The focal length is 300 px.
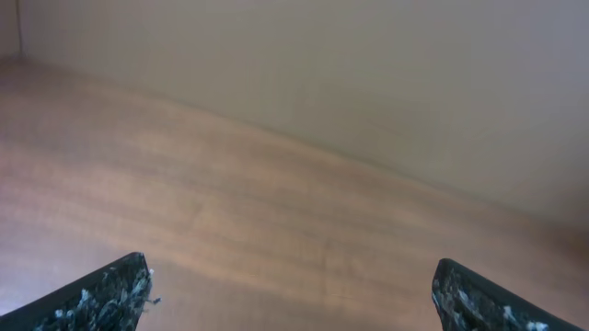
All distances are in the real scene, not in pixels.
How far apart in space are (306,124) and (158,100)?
11.84 inches

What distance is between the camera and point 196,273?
28.5cm

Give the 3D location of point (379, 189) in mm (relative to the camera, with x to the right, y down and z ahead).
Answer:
(160, 44, 562)

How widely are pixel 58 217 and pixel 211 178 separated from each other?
178mm

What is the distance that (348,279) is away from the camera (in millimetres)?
340

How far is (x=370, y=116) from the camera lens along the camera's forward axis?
0.604 meters

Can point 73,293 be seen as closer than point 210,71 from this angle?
Yes

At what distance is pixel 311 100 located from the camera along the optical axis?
0.599 metres

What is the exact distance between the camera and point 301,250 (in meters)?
0.357

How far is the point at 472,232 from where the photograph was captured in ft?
1.751

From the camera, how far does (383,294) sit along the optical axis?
1.109ft

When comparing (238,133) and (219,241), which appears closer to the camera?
(219,241)

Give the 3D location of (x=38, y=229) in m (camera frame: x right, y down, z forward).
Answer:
(-0.236, 0.058, 0.271)

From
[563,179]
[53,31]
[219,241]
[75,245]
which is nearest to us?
[75,245]

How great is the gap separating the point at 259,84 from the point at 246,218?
0.313 metres

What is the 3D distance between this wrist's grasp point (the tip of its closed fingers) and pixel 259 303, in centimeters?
20.8

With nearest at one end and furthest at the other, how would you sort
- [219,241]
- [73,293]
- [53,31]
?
[73,293], [219,241], [53,31]

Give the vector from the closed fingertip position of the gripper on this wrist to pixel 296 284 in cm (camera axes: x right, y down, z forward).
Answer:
(0.3, 9.0, 21.6)

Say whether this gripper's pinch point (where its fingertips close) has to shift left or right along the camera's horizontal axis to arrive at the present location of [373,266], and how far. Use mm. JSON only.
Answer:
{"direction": "right", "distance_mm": 99}

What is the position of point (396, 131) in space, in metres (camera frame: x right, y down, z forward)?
(0.209, -0.072, 0.616)

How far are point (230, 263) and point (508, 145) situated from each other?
611mm

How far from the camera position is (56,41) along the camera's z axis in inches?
22.61

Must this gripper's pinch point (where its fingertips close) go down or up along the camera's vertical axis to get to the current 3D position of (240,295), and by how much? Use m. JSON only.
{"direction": "down", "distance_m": 0.087}

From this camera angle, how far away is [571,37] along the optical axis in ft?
1.689

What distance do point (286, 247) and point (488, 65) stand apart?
50.2 cm

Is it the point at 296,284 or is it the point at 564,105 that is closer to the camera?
the point at 296,284

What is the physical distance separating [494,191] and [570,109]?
0.681 feet
